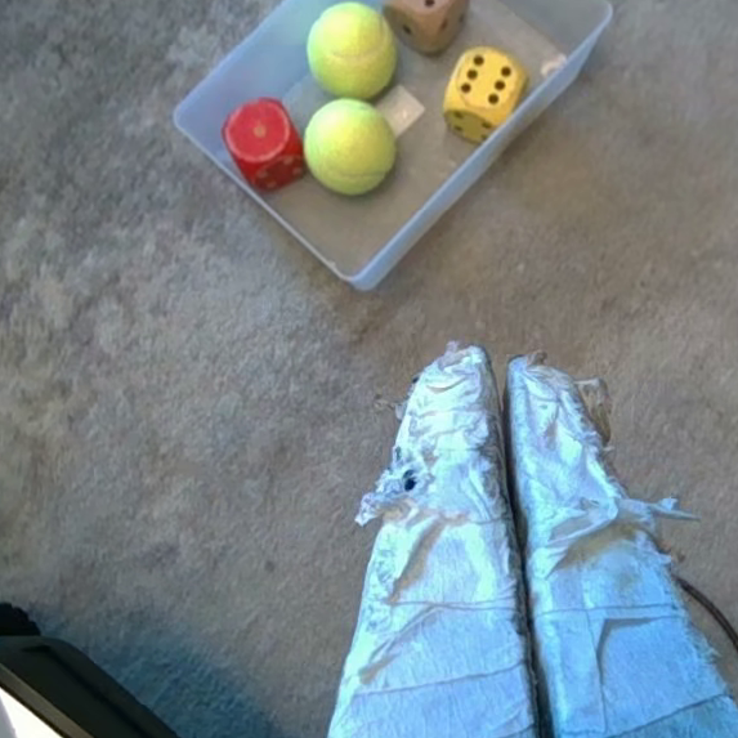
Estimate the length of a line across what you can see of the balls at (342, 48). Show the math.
Physical size ~ 6.6 cm
Endpoints: (307, 43), (397, 57)
Size in pixels = sqrt((397 - 307)**2 + (57 - 43)**2) = 91 px
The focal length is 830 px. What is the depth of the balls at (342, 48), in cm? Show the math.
Depth = focal length * physical size / size in pixels = 830 * 6.6 / 91 = 60.2 cm
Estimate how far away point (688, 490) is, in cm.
60.9
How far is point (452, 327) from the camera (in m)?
0.63
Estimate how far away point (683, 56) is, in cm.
64.0
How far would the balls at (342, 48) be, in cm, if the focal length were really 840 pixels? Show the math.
Depth = focal length * physical size / size in pixels = 840 * 6.6 / 91 = 60.9 cm
